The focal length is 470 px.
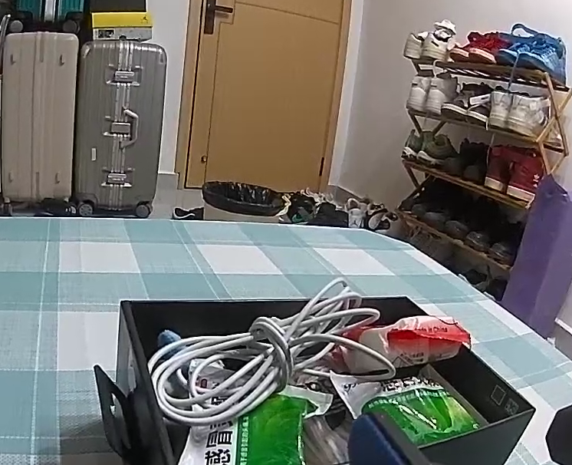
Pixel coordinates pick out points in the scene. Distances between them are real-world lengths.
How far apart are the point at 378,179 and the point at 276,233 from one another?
199.8 cm

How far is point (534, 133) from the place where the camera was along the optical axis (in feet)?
4.500

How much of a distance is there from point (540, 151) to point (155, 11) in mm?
1800

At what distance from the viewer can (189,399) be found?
0.586ft

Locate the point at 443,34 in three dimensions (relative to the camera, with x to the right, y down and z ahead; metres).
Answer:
(0.669, -0.773, 1.698)

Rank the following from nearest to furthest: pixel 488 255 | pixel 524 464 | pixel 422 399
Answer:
pixel 422 399
pixel 524 464
pixel 488 255

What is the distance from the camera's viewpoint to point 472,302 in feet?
1.705

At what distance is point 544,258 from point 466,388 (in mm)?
1315

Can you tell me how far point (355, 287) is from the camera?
49.0 centimetres

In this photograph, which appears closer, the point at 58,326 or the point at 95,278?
the point at 58,326

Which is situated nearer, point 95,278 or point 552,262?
point 95,278

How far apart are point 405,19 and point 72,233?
2.259 m

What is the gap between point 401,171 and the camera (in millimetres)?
2344

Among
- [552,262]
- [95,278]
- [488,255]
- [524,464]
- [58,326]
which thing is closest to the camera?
[524,464]

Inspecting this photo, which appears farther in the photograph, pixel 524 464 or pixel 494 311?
pixel 494 311

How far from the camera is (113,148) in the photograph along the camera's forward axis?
1761mm

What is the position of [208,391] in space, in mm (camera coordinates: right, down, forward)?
(-31, 66, 186)

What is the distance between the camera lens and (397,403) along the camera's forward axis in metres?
0.206

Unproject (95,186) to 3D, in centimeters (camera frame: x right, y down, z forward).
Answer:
(-76.1, -19.5, 179.0)

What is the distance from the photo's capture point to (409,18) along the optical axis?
86.56 inches

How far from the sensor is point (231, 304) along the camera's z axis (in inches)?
9.36

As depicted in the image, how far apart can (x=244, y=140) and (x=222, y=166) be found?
7.61 inches

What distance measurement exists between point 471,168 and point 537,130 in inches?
13.00
